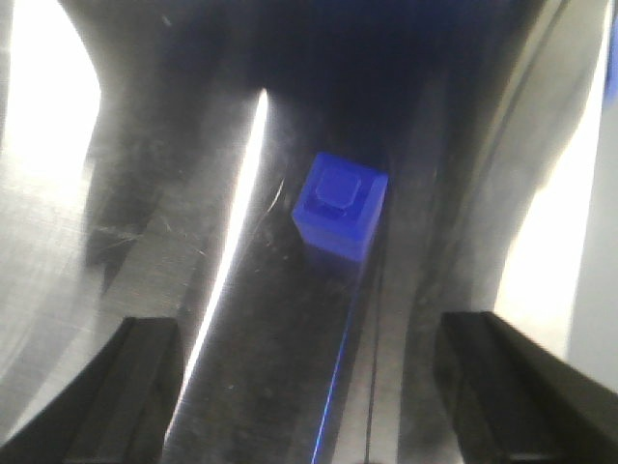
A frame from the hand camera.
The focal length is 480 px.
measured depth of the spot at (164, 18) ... 41.4 cm
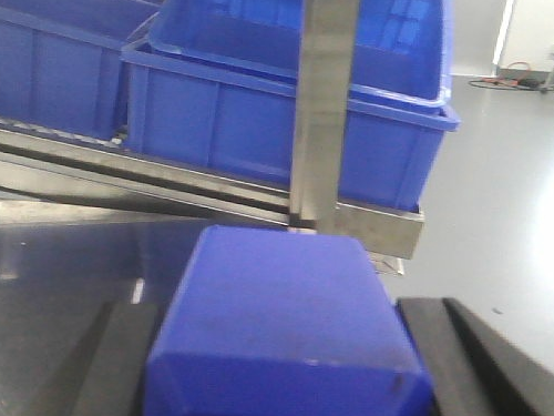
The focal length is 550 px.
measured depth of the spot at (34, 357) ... 49.6 cm
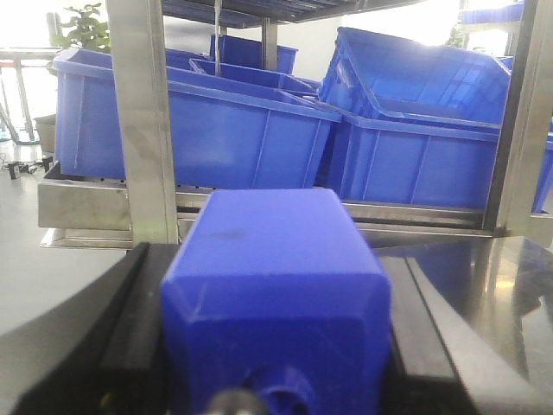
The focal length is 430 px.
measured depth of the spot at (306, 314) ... 7.3 cm
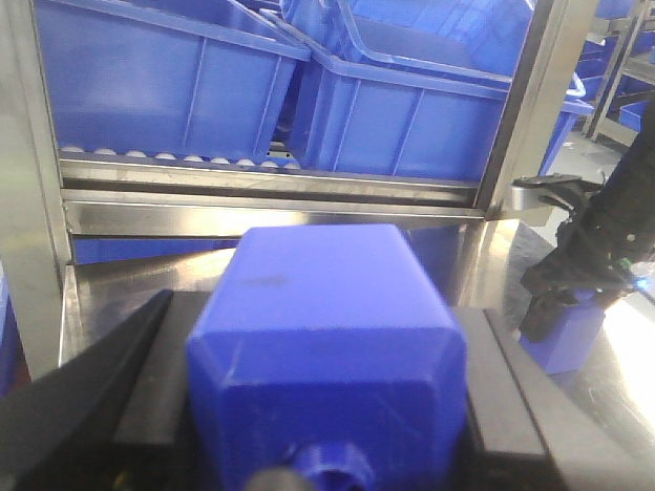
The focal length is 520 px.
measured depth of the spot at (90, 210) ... 53.5 cm
